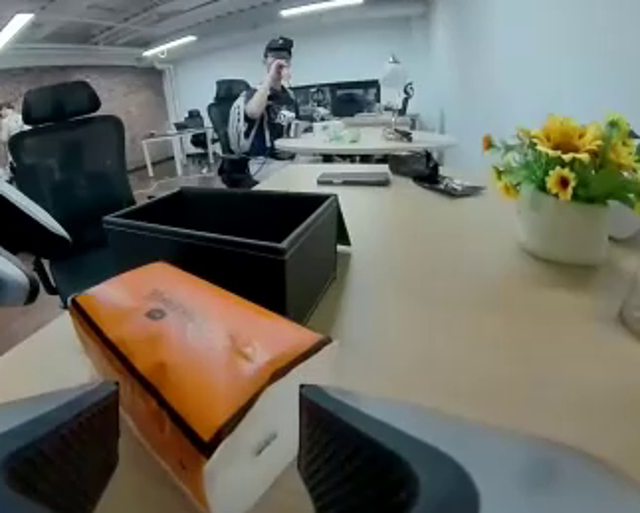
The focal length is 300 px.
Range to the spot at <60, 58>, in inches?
116.6
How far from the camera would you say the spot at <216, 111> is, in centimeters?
209.7
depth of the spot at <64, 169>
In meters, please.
0.894
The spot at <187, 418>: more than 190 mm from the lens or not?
no
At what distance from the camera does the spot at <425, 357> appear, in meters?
0.237
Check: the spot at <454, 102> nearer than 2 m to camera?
no
